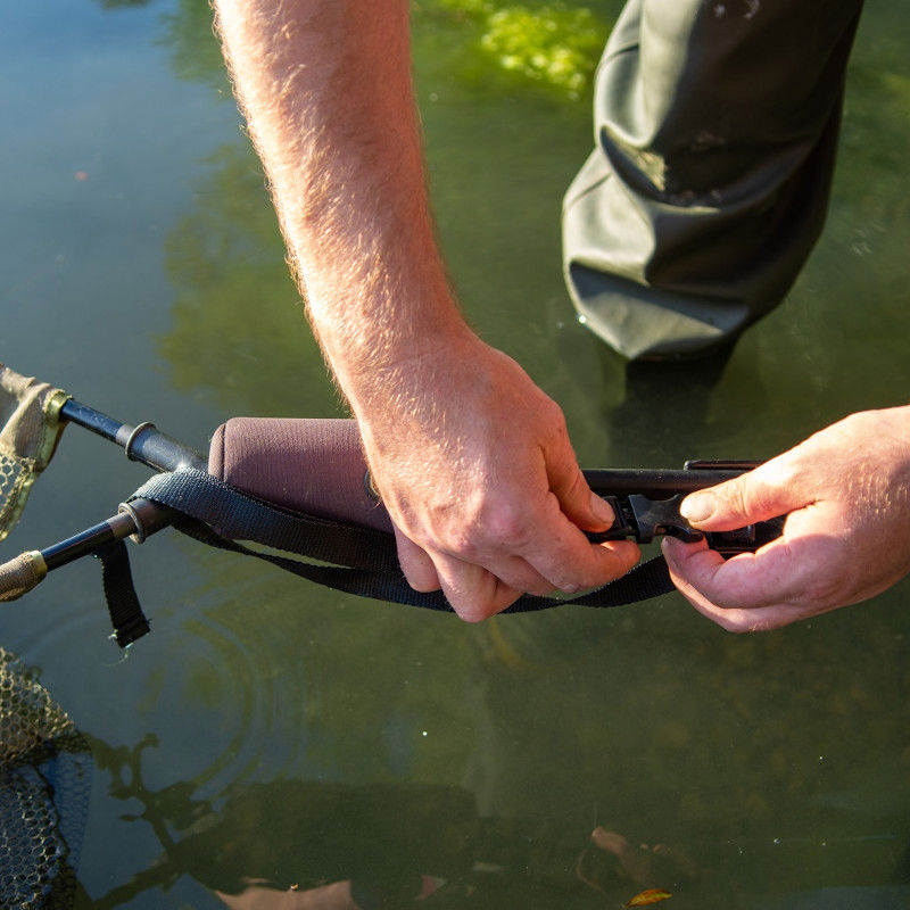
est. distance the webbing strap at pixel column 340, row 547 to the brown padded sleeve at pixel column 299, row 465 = 4.6 centimeters.
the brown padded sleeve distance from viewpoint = 80.7 centimeters.
